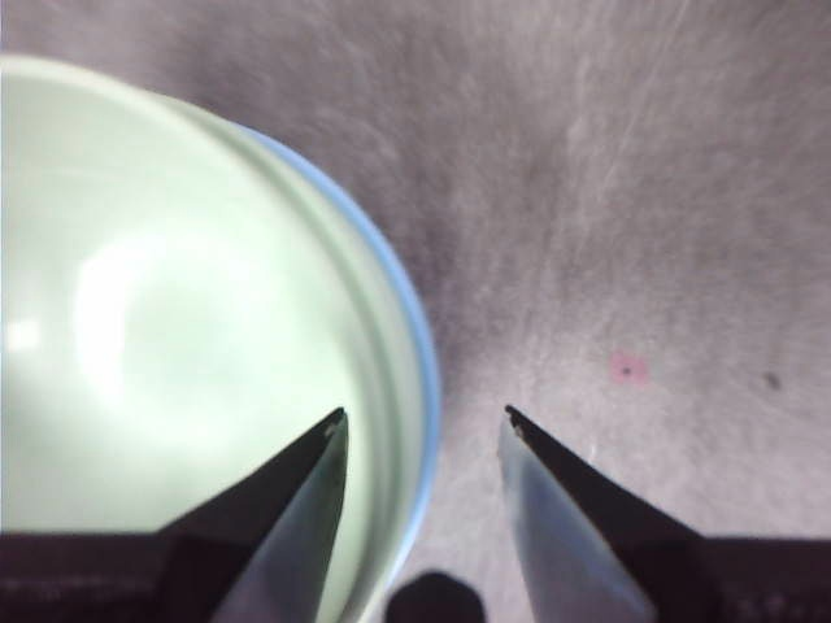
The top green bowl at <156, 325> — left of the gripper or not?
Yes
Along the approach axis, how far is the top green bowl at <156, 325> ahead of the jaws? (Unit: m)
Looks like 0.055 m.
